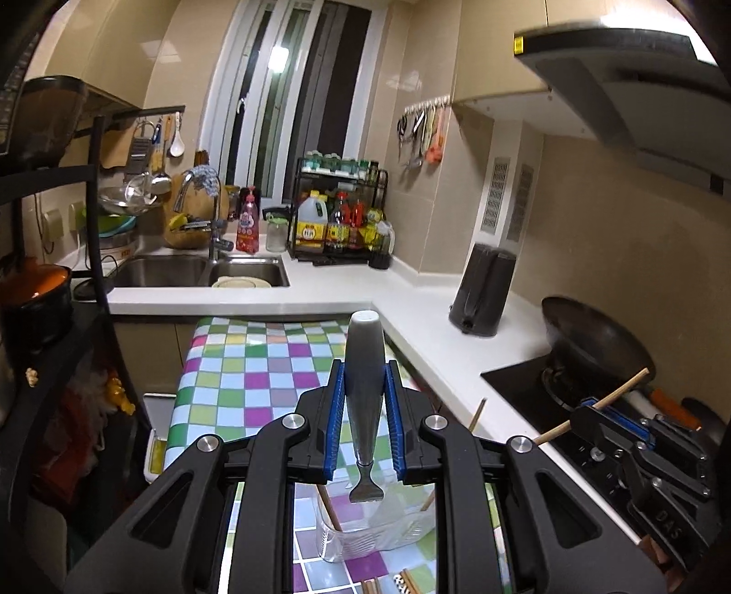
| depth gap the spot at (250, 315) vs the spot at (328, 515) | 535 millimeters |
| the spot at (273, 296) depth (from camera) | 778 millimeters |
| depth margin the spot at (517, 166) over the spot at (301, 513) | 532 millimeters |
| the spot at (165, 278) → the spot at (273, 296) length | 590 millimeters |
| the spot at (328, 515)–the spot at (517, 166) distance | 1077 millimeters |
